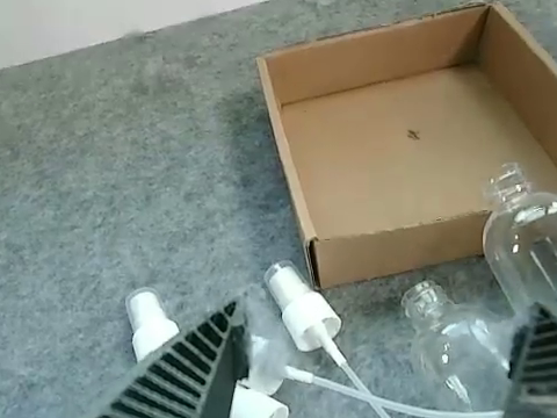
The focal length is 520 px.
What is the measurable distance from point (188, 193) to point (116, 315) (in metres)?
0.085

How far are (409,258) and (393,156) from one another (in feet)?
0.265

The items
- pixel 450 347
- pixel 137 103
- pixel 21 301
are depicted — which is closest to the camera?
pixel 450 347

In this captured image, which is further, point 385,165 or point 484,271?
point 385,165

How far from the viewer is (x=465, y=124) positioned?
315 mm

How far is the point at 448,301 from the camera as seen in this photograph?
245 millimetres

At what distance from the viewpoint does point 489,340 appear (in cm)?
22.9

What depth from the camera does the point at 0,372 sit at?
0.824 ft

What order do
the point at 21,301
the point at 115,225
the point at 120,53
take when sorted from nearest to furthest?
the point at 21,301
the point at 115,225
the point at 120,53

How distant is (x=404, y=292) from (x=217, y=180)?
130 millimetres

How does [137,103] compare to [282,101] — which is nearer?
[282,101]

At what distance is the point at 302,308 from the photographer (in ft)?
0.760

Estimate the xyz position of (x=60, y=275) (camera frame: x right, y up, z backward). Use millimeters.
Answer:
(-119, -36, -285)

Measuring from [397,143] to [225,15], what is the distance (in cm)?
20.9

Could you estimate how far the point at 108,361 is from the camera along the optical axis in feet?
0.812

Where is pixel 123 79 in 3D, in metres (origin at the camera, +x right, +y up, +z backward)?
(-0.117, 0.097, -0.400)

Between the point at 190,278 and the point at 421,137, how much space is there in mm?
158

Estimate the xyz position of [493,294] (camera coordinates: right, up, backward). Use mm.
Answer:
(100, -40, -243)

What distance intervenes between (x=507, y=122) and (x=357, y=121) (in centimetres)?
8.6

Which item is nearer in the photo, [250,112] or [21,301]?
[21,301]

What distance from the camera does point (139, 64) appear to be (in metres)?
0.410

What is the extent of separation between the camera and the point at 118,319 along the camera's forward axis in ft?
0.859

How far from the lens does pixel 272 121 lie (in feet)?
0.937
